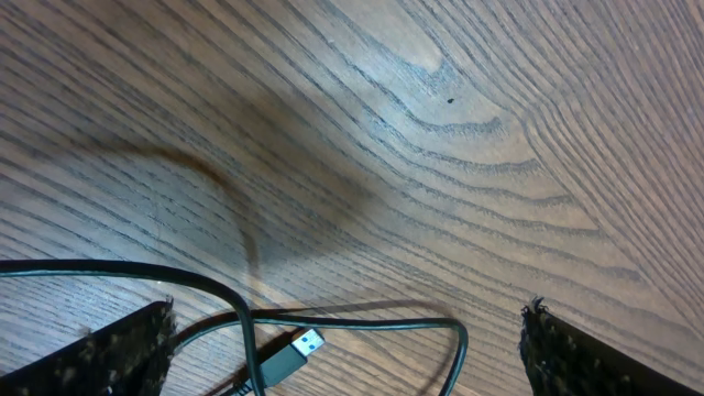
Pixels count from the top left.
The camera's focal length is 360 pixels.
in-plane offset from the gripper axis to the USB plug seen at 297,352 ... 1.0 inches left; 2.7 inches down.
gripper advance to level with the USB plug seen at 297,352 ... 2.0 inches.
